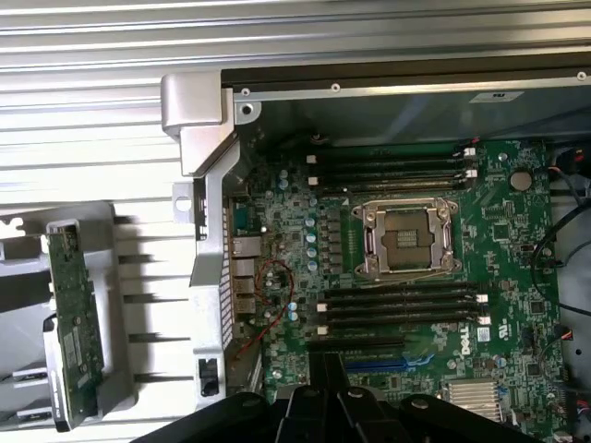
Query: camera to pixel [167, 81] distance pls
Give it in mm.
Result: Looks like 205 millimetres.
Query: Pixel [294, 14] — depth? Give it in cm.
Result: Maybe 37.6 centimetres.
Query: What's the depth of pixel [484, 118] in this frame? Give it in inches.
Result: Close to 11.4 inches.
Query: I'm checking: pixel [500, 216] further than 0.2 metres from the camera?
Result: Yes.
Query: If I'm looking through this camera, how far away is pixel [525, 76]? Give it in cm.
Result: Around 20.2 centimetres.
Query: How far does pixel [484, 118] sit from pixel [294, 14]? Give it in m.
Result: About 0.222 metres.
